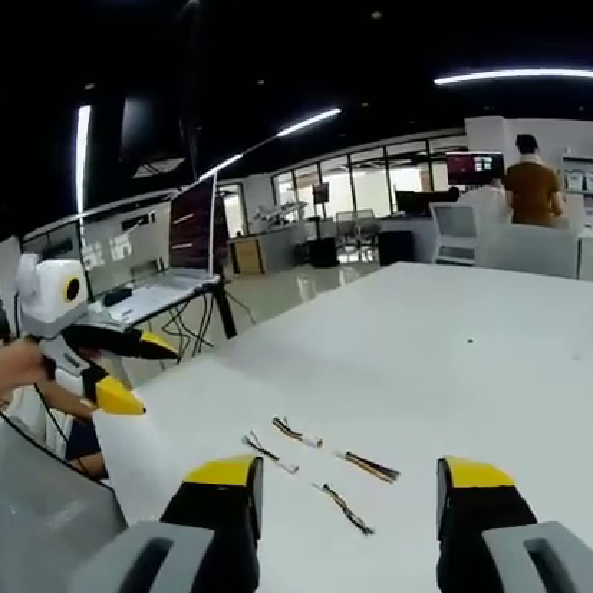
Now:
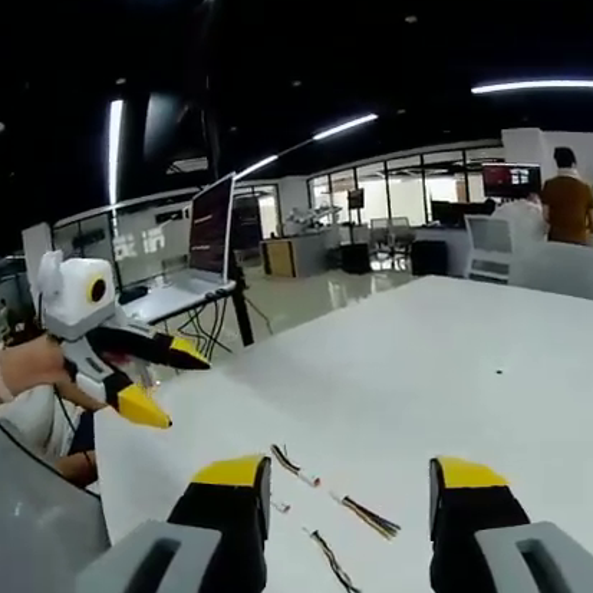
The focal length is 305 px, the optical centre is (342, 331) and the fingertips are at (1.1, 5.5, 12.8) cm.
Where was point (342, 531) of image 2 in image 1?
[349, 482]
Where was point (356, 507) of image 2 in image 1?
[358, 459]
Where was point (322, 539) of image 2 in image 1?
[332, 490]
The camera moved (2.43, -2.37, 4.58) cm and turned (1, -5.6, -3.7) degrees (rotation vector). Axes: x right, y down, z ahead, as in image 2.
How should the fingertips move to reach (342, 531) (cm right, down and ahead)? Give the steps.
In image 1: (349, 482)
Lens distortion: too large to triangulate
Estimated depth ≈ 24.5 cm
Right of the camera ≈ 0.0 cm
Down from the camera ≈ 19.2 cm
Offset = (right, down, depth) - fingertips = (0.0, 19.2, 24.5) - (1.1, 5.5, 12.8) = (-1.1, 13.7, 11.7) cm
Between the fingers? no
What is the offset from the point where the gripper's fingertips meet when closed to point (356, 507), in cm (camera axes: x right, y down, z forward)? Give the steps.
In image 1: (358, 459)
Lens distortion: too large to triangulate
Estimated depth ≈ 27.2 cm
Right of the camera ≈ 1.5 cm
Down from the camera ≈ 17.9 cm
Offset = (right, down, depth) - fingertips = (1.5, 17.9, 27.2) - (1.1, 5.5, 12.8) = (0.4, 12.4, 14.4) cm
Between the fingers? no
